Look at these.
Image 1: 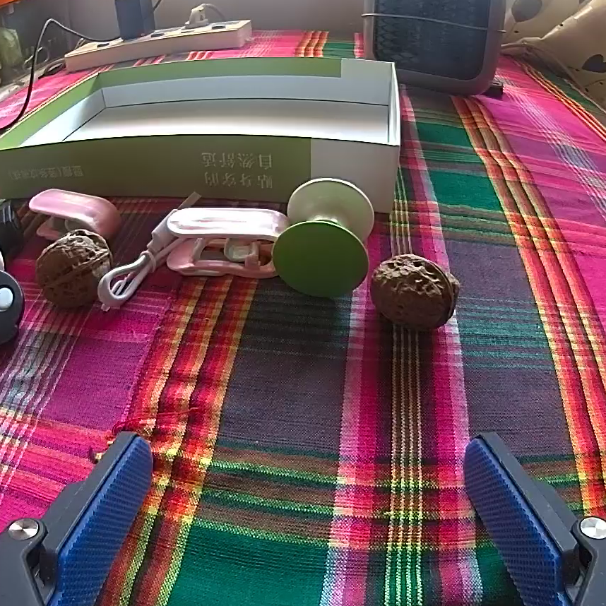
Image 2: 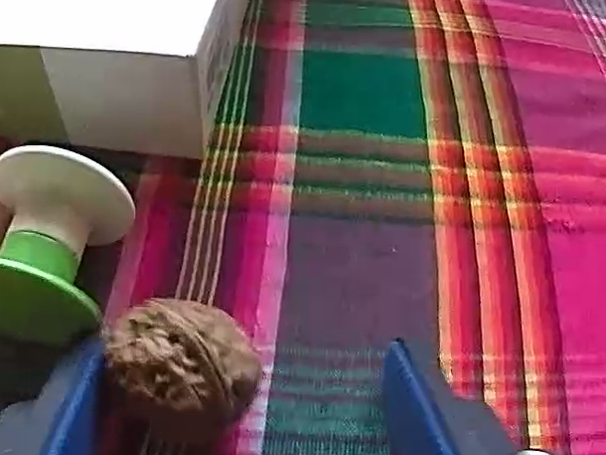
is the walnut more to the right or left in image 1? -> right
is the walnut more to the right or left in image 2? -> left
